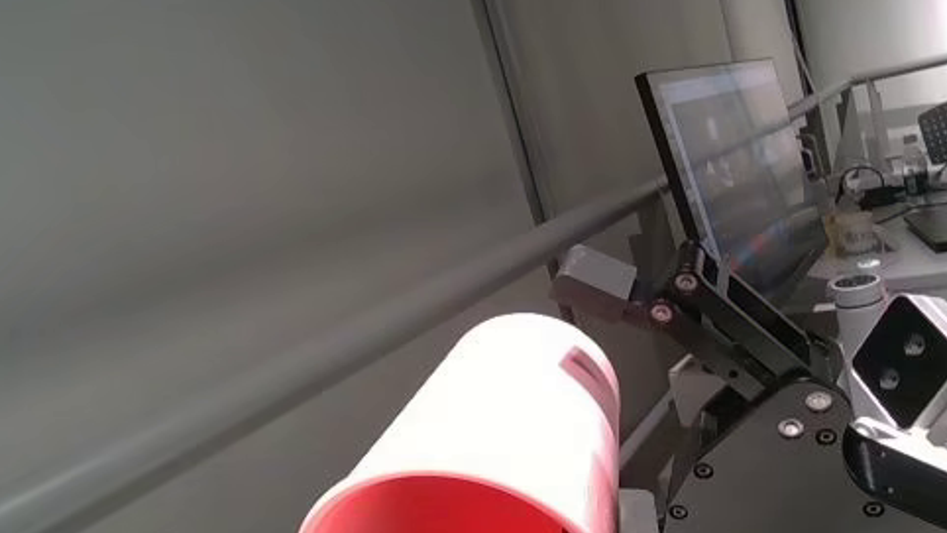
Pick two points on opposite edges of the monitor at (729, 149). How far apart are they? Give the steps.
Real size ~ 35.6 cm
Endpoints: (703, 68), (778, 298)
Size in the image = sqrt((778 - 703)**2 + (298 - 68)**2) = 242 px
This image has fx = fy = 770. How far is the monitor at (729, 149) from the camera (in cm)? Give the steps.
Distance from the camera = focal length * real size / size in the image = 770 * 35.6 / 242 = 113.3 cm
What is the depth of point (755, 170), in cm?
121.2
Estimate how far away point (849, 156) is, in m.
3.21
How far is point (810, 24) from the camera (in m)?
3.23
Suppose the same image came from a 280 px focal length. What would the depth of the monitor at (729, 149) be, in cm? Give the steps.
Distance from the camera = focal length * real size / size in the image = 280 * 35.6 / 242 = 41.2 cm
